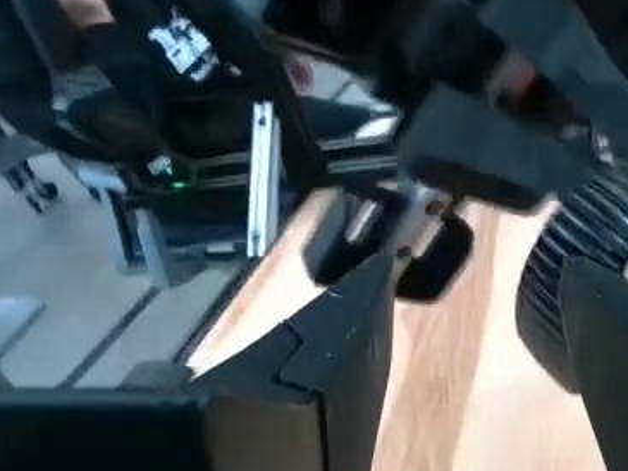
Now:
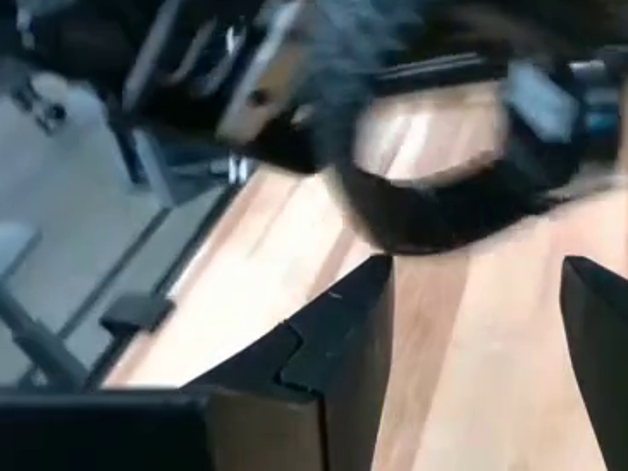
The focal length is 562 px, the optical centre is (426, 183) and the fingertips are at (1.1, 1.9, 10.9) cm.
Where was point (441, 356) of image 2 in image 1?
[458, 422]
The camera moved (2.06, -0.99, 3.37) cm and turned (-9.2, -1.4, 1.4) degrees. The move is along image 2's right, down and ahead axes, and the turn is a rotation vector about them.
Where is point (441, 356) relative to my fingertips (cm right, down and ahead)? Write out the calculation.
Same point in image 1: (458, 422)
Lens distortion: small
Corrected for the turn = (458, 422) rotated by (9.2, 1.4, -1.4) degrees = (474, 321)
Shift in y = 321 - 356 = -35 px
Pixels from centre = 321 - 183 = 138 px
Depth = (focal length * move down - pixels from centre * move ahead) / shift = (562 * (-0.99) - 138 * 3.37) / (-35) = (-556.38 - 465.06) / (-35) = -1021.44 / (-35) = 29.2 cm
Right of the camera = (x - centre x) * depth / focal length = (441 - 426) * 29.2 / 562 = 0.8 cm
Down from the camera = (y - centre y) * depth / focal length = (356 - 183) * 29.2 / 562 = 9.0 cm
From the fingertips = (right, down, depth) - fingertips = (0.8, 9.0, 29.2) - (1.1, 1.9, 10.9) = (-0.3, 7.1, 18.3) cm
Is that point where the fingertips would close? no
